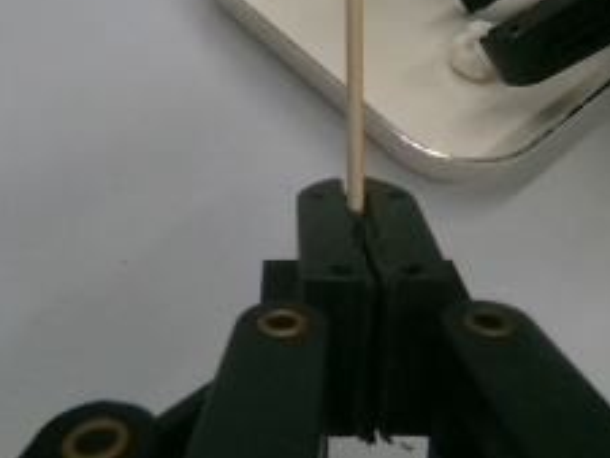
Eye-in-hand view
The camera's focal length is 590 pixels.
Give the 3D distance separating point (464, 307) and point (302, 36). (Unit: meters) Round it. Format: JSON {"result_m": 0.17}
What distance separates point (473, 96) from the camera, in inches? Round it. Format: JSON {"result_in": 8}
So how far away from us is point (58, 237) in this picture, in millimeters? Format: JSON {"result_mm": 163}
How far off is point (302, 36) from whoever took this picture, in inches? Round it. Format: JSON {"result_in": 9}
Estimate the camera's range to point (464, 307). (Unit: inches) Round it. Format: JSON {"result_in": 3}
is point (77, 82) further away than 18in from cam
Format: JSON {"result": false}
